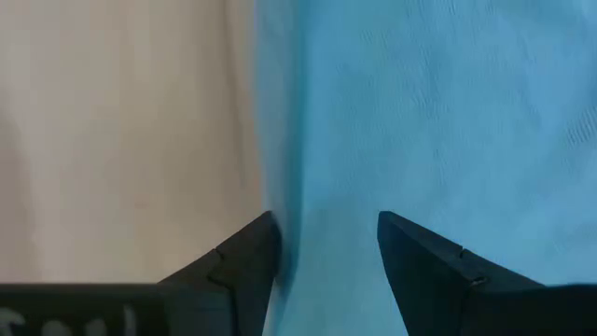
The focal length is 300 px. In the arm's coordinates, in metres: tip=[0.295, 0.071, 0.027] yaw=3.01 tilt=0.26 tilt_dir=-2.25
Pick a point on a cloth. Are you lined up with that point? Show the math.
Cloth: at (427, 96)
Going straight down, the gripper lands at: (310, 197)
Offset right in the image ≈ 0.059 m
Offset up in the image ≈ 0.049 m
Image right, in the arm's axes = (cos(yaw), sin(yaw)) = (cos(3.01), sin(3.01)) = (-0.991, 0.131)
Image up, in the arm's axes = (-sin(yaw), cos(yaw)) = (-0.131, -0.991)
Move = offset right × image right + offset up × image up = 0.059 × (-0.991, 0.131) + 0.049 × (-0.131, -0.991) = (-0.065, -0.041) m
New position = tip + move = (0.295, 0.071) + (-0.065, -0.041) = (0.230, 0.030) m
Length of the move = √((-0.065)² + (-0.041)²) = 0.077 m
Lined up (within 0.02 m)? 0.077 ≥ 0.02, so no
